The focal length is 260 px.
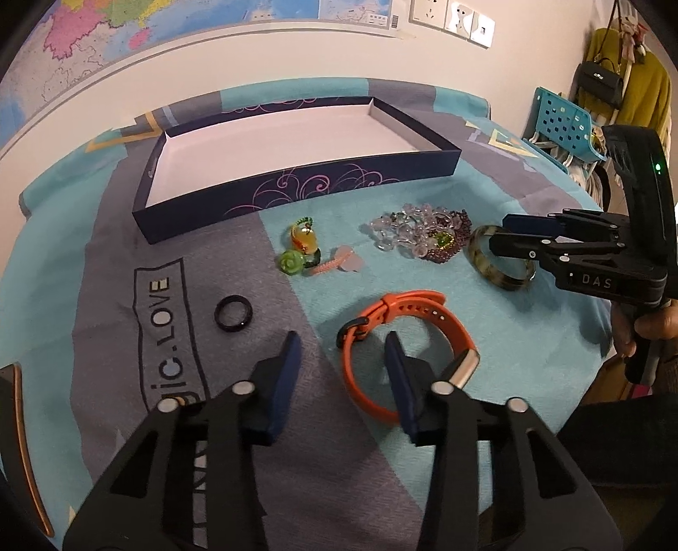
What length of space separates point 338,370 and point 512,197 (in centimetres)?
26.5

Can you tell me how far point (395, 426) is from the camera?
10.5 centimetres

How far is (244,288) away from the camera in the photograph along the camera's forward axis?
0.15 m

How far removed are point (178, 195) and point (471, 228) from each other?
257 millimetres

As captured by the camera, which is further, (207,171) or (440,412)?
(207,171)

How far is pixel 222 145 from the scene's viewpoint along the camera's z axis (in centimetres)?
25.2

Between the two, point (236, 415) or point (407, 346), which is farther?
point (407, 346)

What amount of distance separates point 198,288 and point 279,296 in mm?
53

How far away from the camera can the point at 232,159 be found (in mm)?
231

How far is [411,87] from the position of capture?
409 millimetres

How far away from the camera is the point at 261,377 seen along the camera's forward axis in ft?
0.28

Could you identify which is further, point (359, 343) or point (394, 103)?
point (394, 103)

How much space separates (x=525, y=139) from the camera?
2.189ft

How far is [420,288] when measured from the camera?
0.513 ft

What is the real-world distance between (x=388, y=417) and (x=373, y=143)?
0.28 m

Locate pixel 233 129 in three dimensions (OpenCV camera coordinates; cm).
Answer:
(-13.6, -18.1, 27.3)

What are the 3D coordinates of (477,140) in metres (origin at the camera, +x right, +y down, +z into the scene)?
(0.216, -0.210, 0.332)

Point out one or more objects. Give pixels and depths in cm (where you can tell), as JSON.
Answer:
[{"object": "blue chair", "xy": [563, 123]}, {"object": "orange watch band", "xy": [406, 310]}, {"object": "dark phone", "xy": [16, 424]}, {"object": "empty dark blue box", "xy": [296, 190], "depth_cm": 18.9}, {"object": "black ring", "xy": [233, 313]}]
